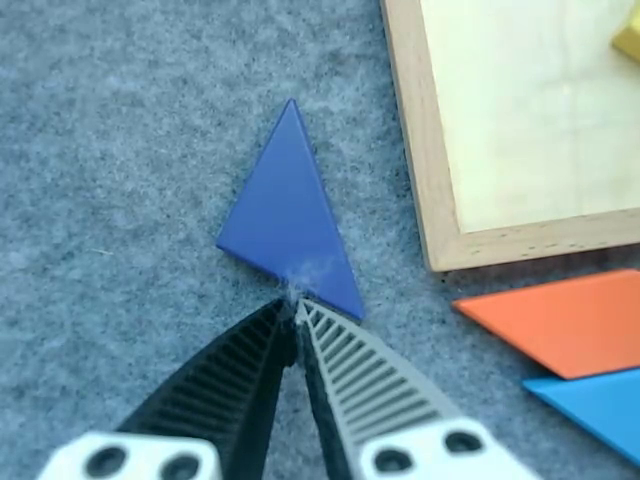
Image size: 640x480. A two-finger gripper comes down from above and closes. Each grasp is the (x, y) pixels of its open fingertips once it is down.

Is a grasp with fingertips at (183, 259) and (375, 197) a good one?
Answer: Yes

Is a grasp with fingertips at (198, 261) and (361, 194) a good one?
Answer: Yes

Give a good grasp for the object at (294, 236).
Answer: [[186, 253], [369, 192]]

